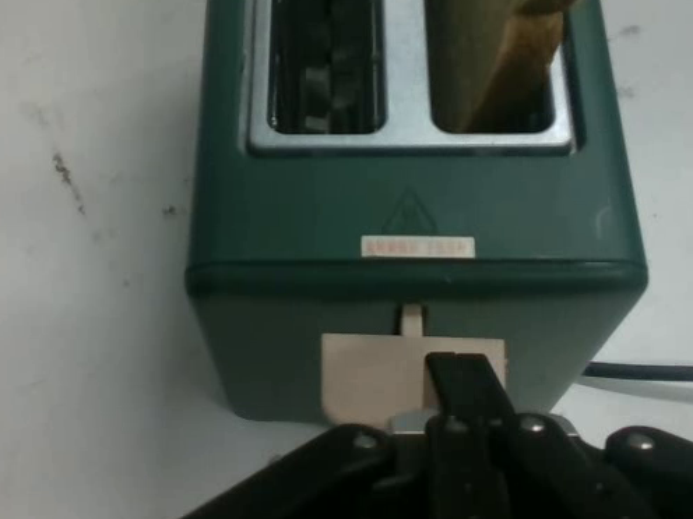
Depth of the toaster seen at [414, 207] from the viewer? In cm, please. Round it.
23 centimetres.
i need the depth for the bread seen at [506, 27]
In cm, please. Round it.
24 centimetres.
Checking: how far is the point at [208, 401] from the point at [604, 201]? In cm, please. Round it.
21 centimetres.
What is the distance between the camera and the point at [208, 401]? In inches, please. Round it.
15 inches.
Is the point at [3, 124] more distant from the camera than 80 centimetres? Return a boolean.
False
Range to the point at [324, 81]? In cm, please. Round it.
34 centimetres.
